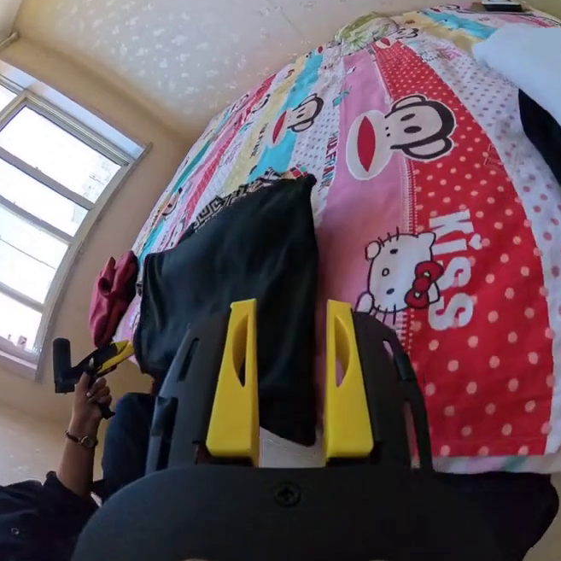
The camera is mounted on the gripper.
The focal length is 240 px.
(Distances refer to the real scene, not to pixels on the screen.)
<question>From point (214, 346), how far is point (233, 99)? Use a full sentence.</question>
<answer>The Euclidean distance from point (214, 346) to point (233, 99) measures 190.1cm.</answer>
<question>At what distance from the camera does point (378, 128) appear? Use a full sentence.</question>
<answer>Along the camera's viewing axis, point (378, 128) is 32.0cm out.</answer>
<question>Distance, point (101, 306) to point (89, 341)? Use a full sentence.</question>
<answer>A string stretched from point (101, 306) to point (89, 341) would measure 88.7cm.</answer>
<question>Looking at this photo, is point (214, 346) farther from the camera than point (201, 125)? (Y/N)</question>
<answer>N</answer>
<question>what depth is point (233, 99) at
Use a full sentence.</question>
<answer>In this image, the depth of point (233, 99) is roughly 142.4cm.</answer>
<question>Check whether point (89, 341) lies at a greater depth than point (296, 132). (Y/N)</question>
<answer>Y</answer>
